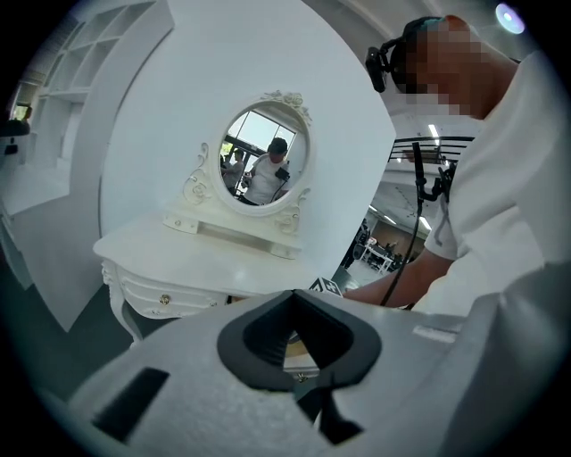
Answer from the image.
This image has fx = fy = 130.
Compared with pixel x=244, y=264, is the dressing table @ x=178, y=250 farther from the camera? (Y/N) N.
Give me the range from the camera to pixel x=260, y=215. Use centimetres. 75.6 centimetres.
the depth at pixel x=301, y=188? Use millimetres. 799 millimetres.
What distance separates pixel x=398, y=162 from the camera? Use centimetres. 255.2 centimetres.
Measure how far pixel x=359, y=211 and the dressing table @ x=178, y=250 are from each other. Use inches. 48.8 inches.
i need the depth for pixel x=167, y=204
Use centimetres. 56.7 centimetres.
